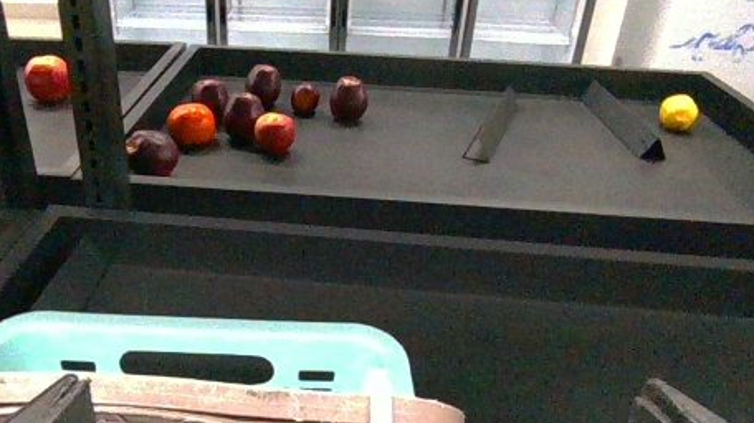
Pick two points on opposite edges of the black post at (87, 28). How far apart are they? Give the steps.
Physical size: about 5.2 cm
Opposite edges: (64, 32), (111, 26)
Apparent size = sqrt((111 - 64)^2 + (32 - 26)^2) = 47 px
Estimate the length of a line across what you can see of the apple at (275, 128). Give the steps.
Physical size: about 7.3 cm
Opposite edges: (275, 113), (275, 154)
Apparent size = 154 - 113 = 41 px
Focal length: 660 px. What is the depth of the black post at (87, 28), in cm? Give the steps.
Depth = focal length * physical size / apparent size = 660 * 5.2 / 47 = 73.0 cm
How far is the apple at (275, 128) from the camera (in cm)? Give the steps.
Depth = focal length * physical size / apparent size = 660 * 7.3 / 41 = 117.5 cm
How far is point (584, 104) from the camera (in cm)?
149.9
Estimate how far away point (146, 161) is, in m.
1.04
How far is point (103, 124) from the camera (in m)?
0.79
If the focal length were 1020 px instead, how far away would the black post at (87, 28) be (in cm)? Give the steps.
Depth = focal length * physical size / apparent size = 1020 * 5.2 / 47 = 112.9 cm
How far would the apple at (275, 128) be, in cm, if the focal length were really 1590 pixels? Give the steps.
Depth = focal length * physical size / apparent size = 1590 * 7.3 / 41 = 283.1 cm
